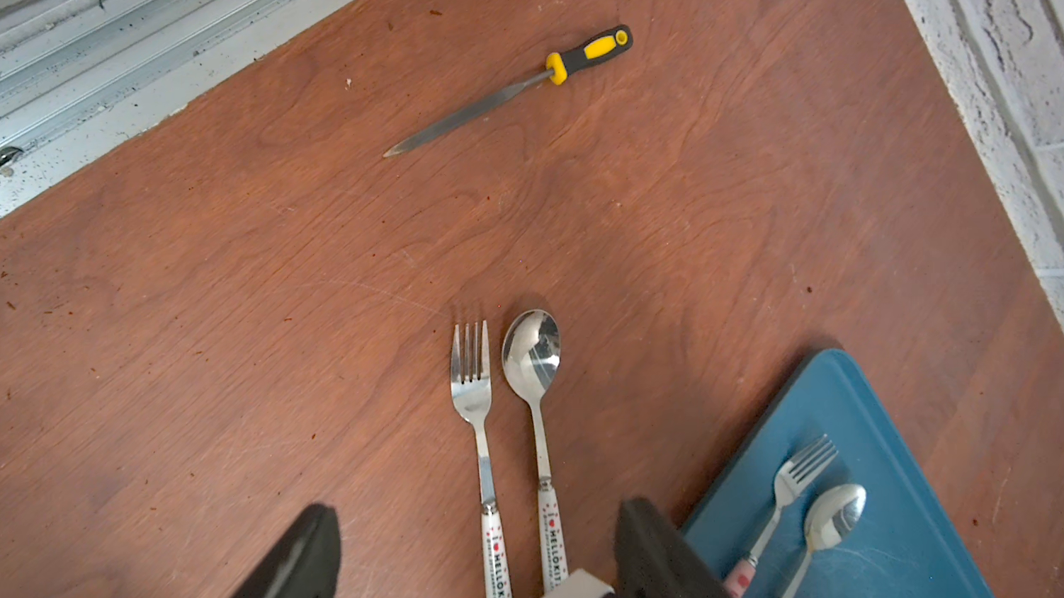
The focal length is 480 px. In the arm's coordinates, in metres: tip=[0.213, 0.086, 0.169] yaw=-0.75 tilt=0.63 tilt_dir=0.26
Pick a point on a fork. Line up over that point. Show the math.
Fork: pixel (471, 367)
Where the gripper would land: (367, 362)
Gap right in the picture ≈ 0.058 m
Gap up in the picture ≈ -0.006 m
Picture right, in the arm's axes = (cos(yaw), sin(yaw)) = (cos(-0.75), sin(-0.75)) = (0.732, -0.682)
Picture up, in the arm's axes = (-sin(yaw), cos(yaw)) = (0.682, 0.732)
Move = gap right * picture right + gap up * picture up = 0.058 * (0.732, -0.682) + (-0.006) * (0.682, 0.732) = (0.038, -0.044) m
Goal = tip + move = (0.213, 0.086) + (0.038, -0.044) = (0.251, 0.042) m
Length of the move = sqrt(0.038^2 + (-0.044)^2) = 0.058 m
Lined up to begin with (within 0.02 m)? 0.058 >= 0.02, so no
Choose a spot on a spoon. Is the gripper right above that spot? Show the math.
Spoon: pixel (834, 512)
Where the gripper would land: (367, 362)
Gap right in the picture ≈ 0.319 m
Gap up in the picture ≈ -0.114 m
Picture right, in the arm's axes = (cos(yaw), sin(yaw)) = (cos(-0.75), sin(-0.75)) = (0.732, -0.682)
Picture up, in the arm's axes = (-sin(yaw), cos(yaw)) = (0.682, 0.732)
Move = gap right * picture right + gap up * picture up = 0.319 * (0.732, -0.682) + (-0.114) * (0.682, 0.732) = (0.156, -0.301) m
Goal = tip + move = (0.213, 0.086) + (0.156, -0.301) = (0.369, -0.215) m
Length of the move = sqrt(0.156^2 + (-0.301)^2) = 0.339 m
Lined up (within 0.02 m)? 0.339 >= 0.02, so no
